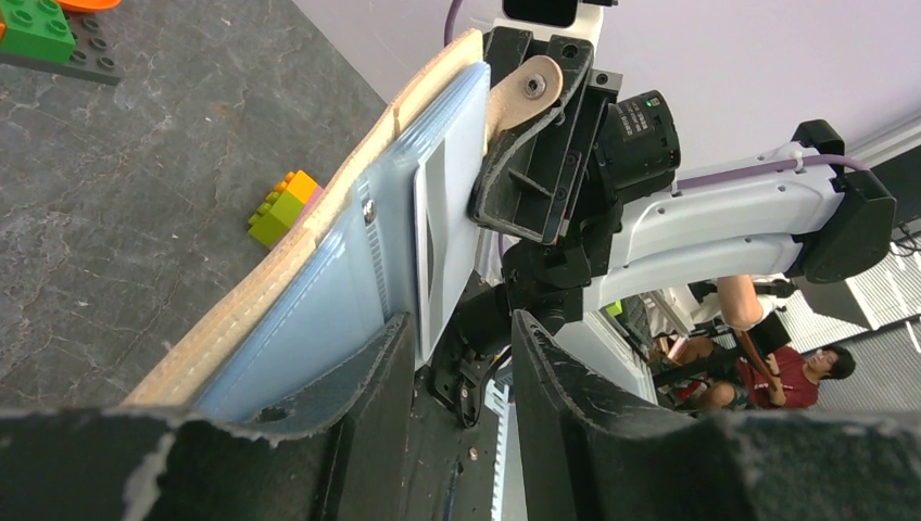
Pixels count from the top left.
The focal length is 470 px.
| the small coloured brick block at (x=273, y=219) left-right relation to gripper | left |
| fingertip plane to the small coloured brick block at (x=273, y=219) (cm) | 16.7 |
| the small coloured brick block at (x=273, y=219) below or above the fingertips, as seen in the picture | above |
